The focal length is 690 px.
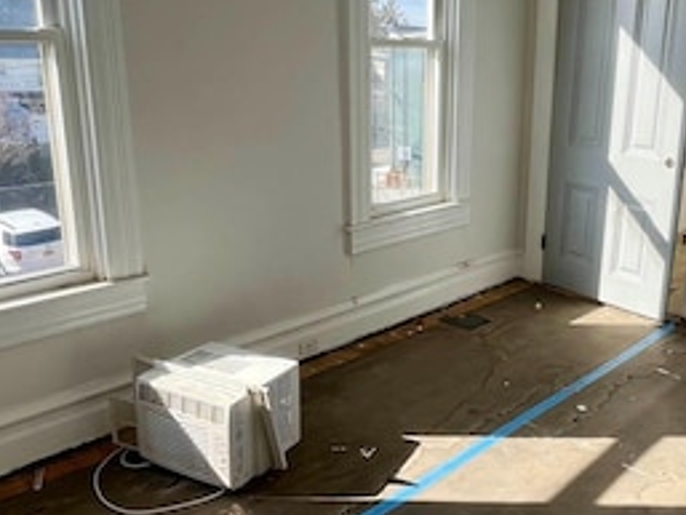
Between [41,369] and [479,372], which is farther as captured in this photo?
[479,372]

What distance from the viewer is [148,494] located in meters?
2.47

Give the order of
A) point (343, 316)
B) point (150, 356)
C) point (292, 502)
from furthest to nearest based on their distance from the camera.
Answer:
point (343, 316)
point (150, 356)
point (292, 502)

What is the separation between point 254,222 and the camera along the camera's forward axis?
10.2ft

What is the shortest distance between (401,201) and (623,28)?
1581 millimetres

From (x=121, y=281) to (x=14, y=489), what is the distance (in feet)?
2.57

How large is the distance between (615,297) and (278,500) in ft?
8.36

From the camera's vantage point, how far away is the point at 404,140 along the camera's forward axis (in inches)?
151

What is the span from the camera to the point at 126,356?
9.18 ft

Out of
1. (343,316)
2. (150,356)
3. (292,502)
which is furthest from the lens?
(343,316)

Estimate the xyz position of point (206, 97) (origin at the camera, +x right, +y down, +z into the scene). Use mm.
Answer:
(-531, -655, 2818)

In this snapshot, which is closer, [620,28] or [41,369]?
[41,369]

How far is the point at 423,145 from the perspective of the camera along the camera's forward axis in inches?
155

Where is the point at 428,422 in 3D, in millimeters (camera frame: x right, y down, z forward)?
(370, 676, 2852)

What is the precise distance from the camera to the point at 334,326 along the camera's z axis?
354 centimetres

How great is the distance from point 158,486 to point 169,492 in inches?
2.2

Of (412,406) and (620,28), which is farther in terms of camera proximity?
(620,28)

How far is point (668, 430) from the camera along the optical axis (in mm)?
2703

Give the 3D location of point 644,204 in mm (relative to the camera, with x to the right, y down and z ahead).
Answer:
(1739, -313, 3774)

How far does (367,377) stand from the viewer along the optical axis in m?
3.27

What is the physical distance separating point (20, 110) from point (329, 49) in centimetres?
135

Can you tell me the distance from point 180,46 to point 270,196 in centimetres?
76

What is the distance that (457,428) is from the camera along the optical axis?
2.80 metres
